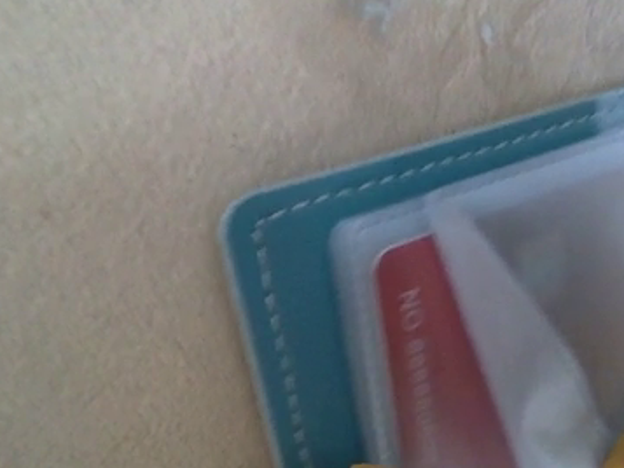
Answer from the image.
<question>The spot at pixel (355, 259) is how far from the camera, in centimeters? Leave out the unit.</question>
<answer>9.2</answer>
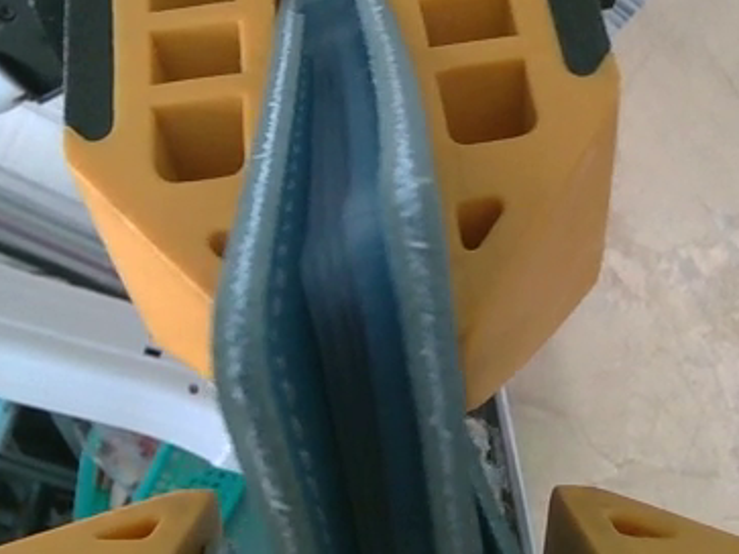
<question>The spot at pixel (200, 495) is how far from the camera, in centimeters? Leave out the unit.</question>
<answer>8.9</answer>
